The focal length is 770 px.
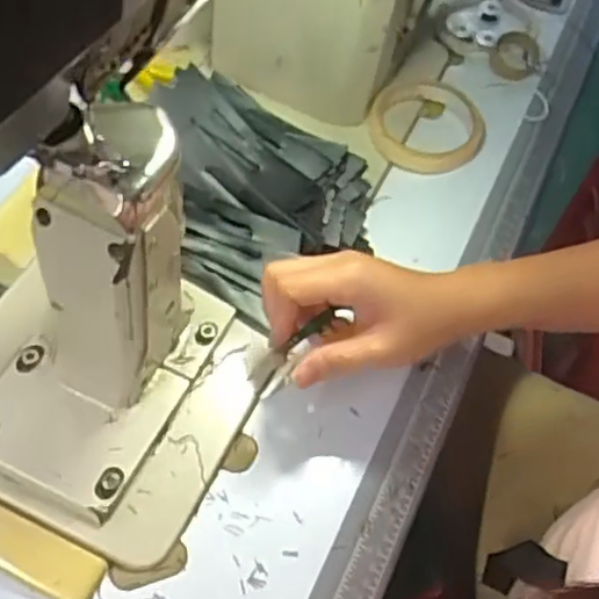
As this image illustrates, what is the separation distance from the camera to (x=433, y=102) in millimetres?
629

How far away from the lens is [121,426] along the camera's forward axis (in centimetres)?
45.5

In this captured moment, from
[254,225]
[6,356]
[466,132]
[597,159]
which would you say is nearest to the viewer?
[6,356]

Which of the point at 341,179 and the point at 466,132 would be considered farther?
the point at 466,132

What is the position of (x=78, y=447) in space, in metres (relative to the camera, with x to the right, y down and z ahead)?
(-0.127, 0.085, 0.447)

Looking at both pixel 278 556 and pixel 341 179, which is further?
pixel 341 179

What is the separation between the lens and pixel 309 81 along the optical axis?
23.00 inches

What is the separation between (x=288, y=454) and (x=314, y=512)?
1.54 inches

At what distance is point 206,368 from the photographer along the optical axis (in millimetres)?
485

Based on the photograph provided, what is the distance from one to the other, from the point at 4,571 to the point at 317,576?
171 millimetres

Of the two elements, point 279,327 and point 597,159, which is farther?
point 597,159

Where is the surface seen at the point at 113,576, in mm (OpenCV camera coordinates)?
(-103, 153, 426)

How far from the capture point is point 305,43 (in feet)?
1.83

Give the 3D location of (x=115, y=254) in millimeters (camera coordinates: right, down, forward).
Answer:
(-83, -20, 351)

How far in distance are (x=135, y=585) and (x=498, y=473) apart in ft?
0.97

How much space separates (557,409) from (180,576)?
1.156 ft

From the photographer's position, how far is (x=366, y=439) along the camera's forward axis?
1.540ft

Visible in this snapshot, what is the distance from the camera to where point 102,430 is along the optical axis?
45.2 centimetres

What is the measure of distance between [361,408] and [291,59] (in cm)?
26.4

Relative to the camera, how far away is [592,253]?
18.19 inches

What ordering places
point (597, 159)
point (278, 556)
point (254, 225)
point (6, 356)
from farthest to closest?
1. point (597, 159)
2. point (254, 225)
3. point (6, 356)
4. point (278, 556)

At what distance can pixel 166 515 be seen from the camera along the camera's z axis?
0.44 m

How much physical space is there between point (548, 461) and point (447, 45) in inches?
14.23
